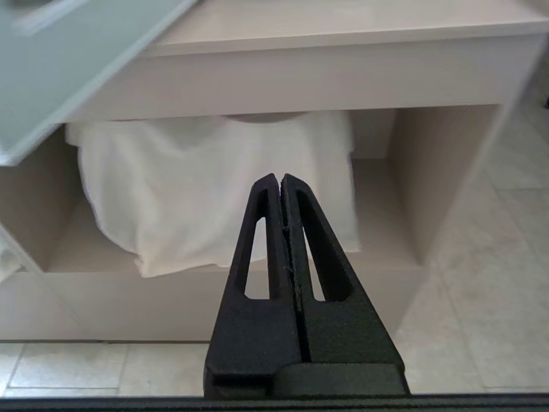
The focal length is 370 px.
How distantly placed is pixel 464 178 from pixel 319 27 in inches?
13.55

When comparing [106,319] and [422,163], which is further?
[106,319]

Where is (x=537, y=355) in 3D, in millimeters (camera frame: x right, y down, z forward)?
(723, 412, 1056)

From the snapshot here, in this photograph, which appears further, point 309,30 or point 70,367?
point 70,367

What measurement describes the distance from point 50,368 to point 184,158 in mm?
837

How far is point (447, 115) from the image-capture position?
645mm

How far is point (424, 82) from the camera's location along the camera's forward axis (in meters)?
0.463

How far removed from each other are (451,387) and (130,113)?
0.995 metres

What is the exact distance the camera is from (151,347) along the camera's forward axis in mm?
1070

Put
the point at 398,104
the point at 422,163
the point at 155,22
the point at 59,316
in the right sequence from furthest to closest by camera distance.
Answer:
the point at 59,316 > the point at 422,163 > the point at 398,104 > the point at 155,22

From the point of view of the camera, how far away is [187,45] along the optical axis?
0.408 meters

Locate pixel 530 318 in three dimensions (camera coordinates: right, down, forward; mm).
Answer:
(748, 329, 1121)

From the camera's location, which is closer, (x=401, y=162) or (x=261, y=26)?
(x=261, y=26)

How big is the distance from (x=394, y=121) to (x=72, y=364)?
3.653ft

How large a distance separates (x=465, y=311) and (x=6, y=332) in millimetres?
1356

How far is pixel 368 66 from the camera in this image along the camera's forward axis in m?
0.441

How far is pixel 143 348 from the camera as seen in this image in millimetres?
1068

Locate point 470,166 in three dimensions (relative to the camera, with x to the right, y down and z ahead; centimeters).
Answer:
(29.6, -6.0, 57.6)

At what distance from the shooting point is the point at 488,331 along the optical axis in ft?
3.593

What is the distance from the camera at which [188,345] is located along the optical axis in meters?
1.071

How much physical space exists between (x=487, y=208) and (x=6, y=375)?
5.440 feet

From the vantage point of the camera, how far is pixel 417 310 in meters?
1.123

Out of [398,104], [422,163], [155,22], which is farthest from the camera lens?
[422,163]
